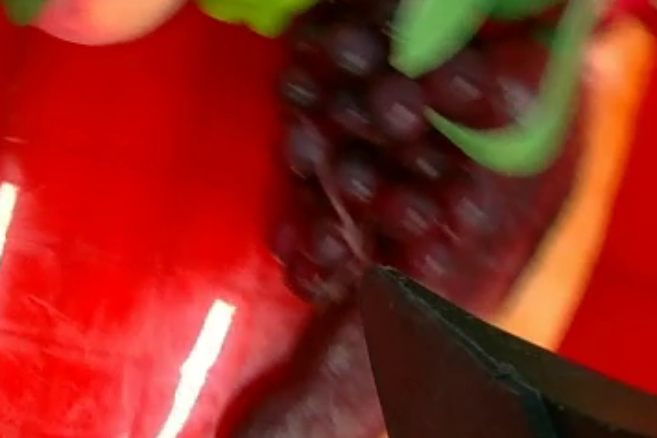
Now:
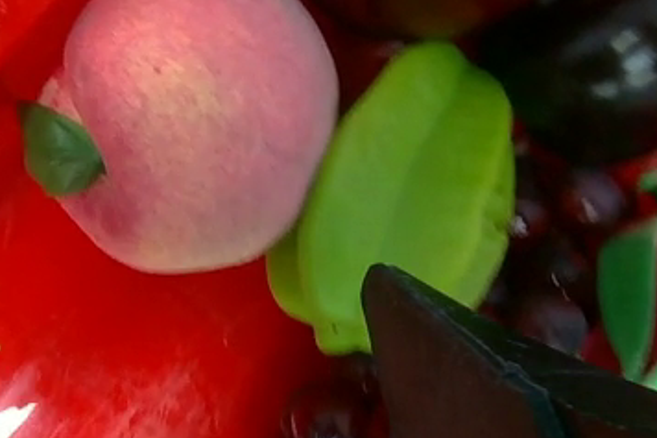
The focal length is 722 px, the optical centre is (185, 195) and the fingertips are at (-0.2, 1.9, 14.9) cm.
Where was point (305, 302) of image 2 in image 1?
[227, 1]
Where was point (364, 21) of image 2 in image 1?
out of view
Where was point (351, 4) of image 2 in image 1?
out of view
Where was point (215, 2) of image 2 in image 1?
out of view
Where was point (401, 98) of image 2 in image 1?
out of view
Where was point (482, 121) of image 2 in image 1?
out of view
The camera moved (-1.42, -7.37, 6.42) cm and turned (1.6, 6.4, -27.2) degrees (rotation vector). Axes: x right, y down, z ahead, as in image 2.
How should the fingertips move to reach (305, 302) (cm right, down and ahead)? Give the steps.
In image 1: (227, 1)
Lens distortion: small
Corrected for the turn = (227, 1) rotated by (-1.6, -6.4, 27.2) degrees = (228, 44)
Parallax in y = 44 - 302 = -258 px
Pixels from centre = 44 - 195 = -151 px
Depth = (focal length * move down - pixels from centre * move ahead) / parallax = (722 * (-7.37) - (-151) * 6.42) / (-258) = (-5321.14 - (-969.42)) / (-258) = -4351.72 / (-258) = 16.9 cm
Right of the camera = (x - centre x) * depth / focal length = (305 - 185) * 16.9 / 722 = 2.8 cm
Down from the camera = (y - centre y) * depth / focal length = (302 - 195) * 16.9 / 722 = 2.5 cm
Offset = (right, down, depth) - fingertips = (2.8, 2.5, 16.9) - (-0.2, 1.9, 14.9) = (3.0, 0.6, 2.0) cm
Between the fingers? no
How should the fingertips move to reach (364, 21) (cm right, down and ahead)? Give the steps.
In image 1: out of view, so can't triangulate
Depth by eye ~ 17.9 cm
Right of the camera = (x - centre x) * depth / focal length = (364 - 185) * 17.9 / 722 = 4.4 cm
Down from the camera = (y - centre y) * depth / focal length = (21 - 195) * 17.9 / 722 = -4.3 cm
Offset = (right, down, depth) - fingertips = (4.4, -4.3, 17.9) - (-0.2, 1.9, 14.9) = (4.6, -6.2, 3.0) cm
Between the fingers? no
